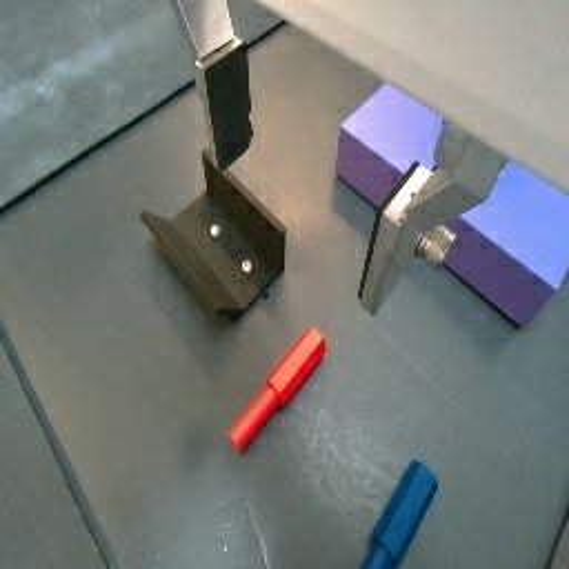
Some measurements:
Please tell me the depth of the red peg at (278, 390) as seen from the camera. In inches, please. Roughly 11.1 inches.
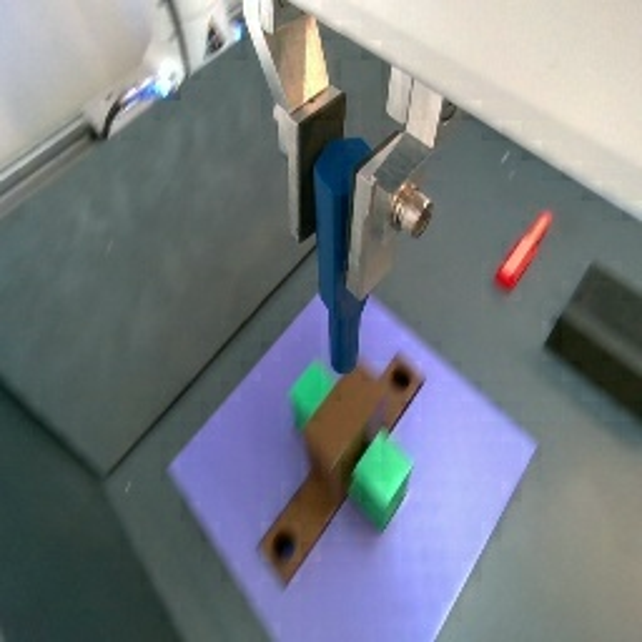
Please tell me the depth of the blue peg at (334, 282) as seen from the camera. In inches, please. Roughly 6.1 inches.
